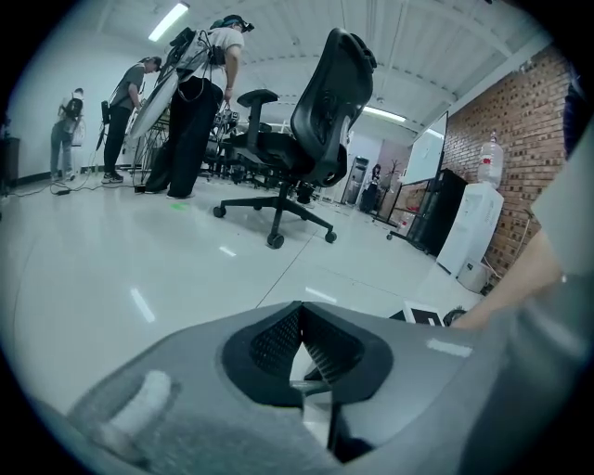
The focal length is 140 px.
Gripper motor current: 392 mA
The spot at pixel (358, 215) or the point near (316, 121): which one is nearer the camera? The point near (316, 121) is nearer the lens.
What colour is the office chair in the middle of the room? Black
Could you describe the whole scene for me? This is a fisheye view of a bright indoor room with a shiny pale floor, where an empty office chair stands near the middle and several people stand to the left, some wearing gear on their backs. On the right there is a brick-patterned wall, a water dispenser with a bottle on top, and a large screen. A gripper fills the bottom of the view, and someone's arm reaches in from the right.
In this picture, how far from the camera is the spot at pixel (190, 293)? It's 27.2 centimeters away.
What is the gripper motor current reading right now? 392 mA
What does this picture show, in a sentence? It shows a wide-angle view from a gripper of an office-like room with people standing on the left, an office chair in the middle and a water dispenser by a brick-patterned wall.
